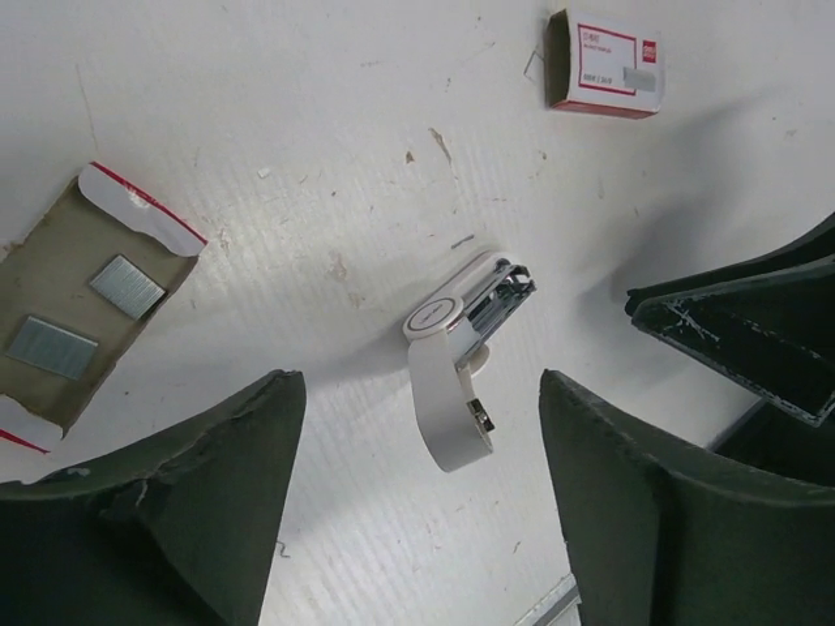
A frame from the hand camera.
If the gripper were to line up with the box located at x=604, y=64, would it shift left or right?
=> Right for the box located at x=604, y=64.
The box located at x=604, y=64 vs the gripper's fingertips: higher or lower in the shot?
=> In the shot, the box located at x=604, y=64 appears higher than the gripper's fingertips.
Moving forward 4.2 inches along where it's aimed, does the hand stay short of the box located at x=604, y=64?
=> yes
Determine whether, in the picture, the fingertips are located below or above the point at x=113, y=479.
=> In the picture, the fingertips are above the point at x=113, y=479.
